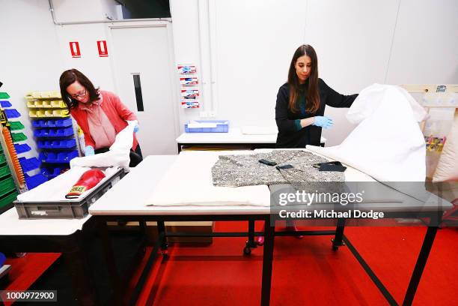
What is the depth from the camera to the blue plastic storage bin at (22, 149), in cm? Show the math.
Edge pixels: (15, 149), (30, 146)
Physical size parallel to the image plane: about 16.2 cm
Apparent size = sqrt((30 - 15)^2 + (149 - 146)^2) = 15 px
Focal length: about 210 px
Distance from the camera = focal length * physical size / apparent size = 210 * 16.2 / 15 = 226.8 cm
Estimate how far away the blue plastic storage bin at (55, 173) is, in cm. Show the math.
Edge pixels: (41, 170), (68, 169)
Physical size parallel to the image plane: about 35.9 cm
Apparent size = sqrt((68 - 41)^2 + (170 - 169)^2) = 27 px
Distance from the camera = focal length * physical size / apparent size = 210 * 35.9 / 27 = 279.2 cm
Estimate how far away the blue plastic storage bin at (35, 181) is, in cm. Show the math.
Edge pixels: (26, 187), (47, 177)
Physical size parallel to the image plane: about 26.1 cm
Apparent size = sqrt((47 - 26)^2 + (187 - 177)^2) = 23 px
Distance from the camera = focal length * physical size / apparent size = 210 * 26.1 / 23 = 238.3 cm
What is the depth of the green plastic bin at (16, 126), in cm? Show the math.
Edge pixels: (9, 126), (23, 125)
Physical size parallel to the image plane: about 15.1 cm
Apparent size = sqrt((23 - 9)^2 + (126 - 125)^2) = 14 px
Distance from the camera = focal length * physical size / apparent size = 210 * 15.1 / 14 = 226.5 cm
